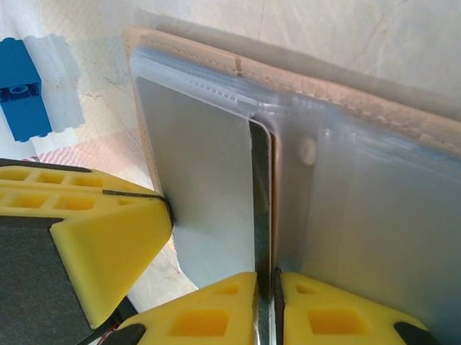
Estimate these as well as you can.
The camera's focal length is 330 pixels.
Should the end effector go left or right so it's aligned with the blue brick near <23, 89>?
Left
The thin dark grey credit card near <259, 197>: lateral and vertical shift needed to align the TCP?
Left: 0.1 inches and up: 1.1 inches
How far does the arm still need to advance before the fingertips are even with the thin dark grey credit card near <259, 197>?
0.2 inches
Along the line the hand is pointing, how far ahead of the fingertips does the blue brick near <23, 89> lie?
8.4 inches
